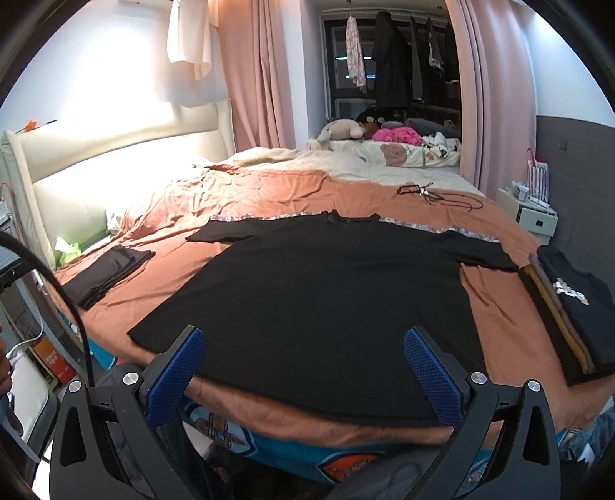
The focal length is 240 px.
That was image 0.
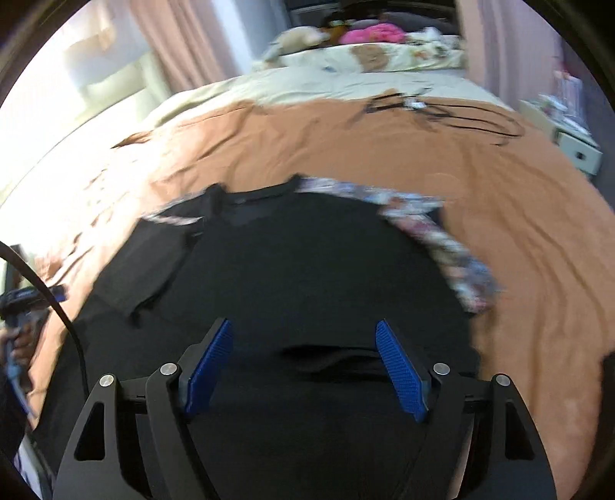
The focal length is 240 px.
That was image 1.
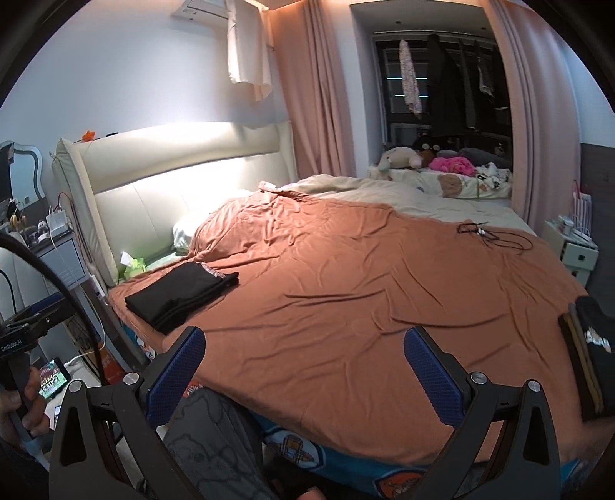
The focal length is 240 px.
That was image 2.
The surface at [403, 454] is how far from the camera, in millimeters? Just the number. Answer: 259
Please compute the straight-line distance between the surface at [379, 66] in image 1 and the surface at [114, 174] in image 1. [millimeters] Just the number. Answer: 1369
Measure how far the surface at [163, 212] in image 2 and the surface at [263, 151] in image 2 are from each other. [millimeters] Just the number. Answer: 984
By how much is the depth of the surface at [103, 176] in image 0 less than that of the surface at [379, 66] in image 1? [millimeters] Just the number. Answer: 195
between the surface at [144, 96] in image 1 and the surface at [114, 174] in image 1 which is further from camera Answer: surface at [144, 96] in image 1
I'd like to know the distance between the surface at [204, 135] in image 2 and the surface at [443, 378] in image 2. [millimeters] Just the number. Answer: 1586
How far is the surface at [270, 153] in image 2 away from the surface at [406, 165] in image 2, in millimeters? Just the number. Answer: 1038
